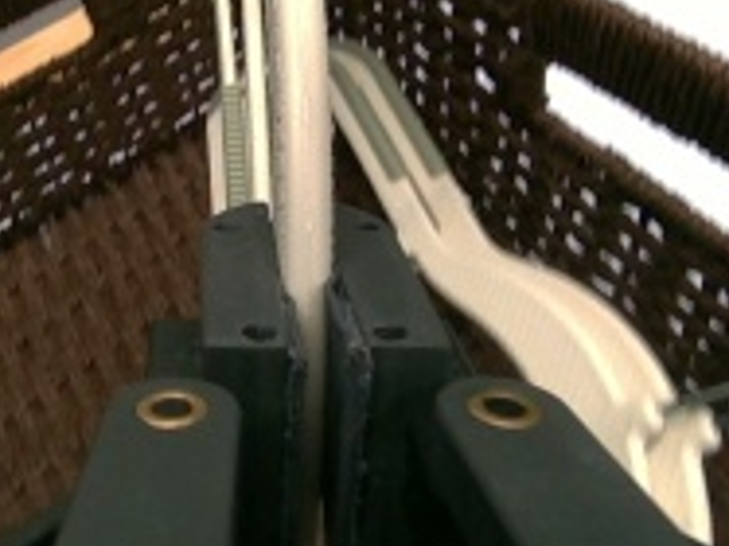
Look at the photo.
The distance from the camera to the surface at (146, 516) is 2.3 inches.
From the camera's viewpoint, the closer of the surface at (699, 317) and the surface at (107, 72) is the surface at (699, 317).
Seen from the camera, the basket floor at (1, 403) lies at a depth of 11.6 inches.
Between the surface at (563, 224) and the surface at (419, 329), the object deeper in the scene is the surface at (563, 224).
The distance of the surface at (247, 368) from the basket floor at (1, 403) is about 9.8 inches.
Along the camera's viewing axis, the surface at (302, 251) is 3.6 inches out.
